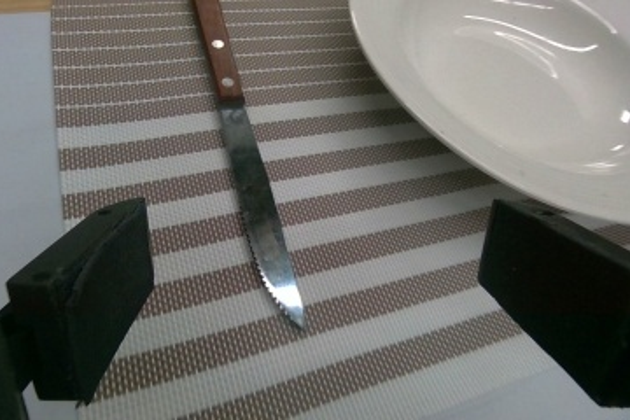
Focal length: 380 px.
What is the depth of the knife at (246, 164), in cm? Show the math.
True size ≈ 1.3 cm
Edges: (232, 168), (261, 160)
Apparent size = √((261 - 232)² + (168 - 160)²) = 30 px
Depth = focal length · true size / apparent size = 380 · 1.3 / 30 = 16.5 cm
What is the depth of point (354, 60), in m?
0.22
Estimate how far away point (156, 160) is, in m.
0.17
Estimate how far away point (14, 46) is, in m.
0.19
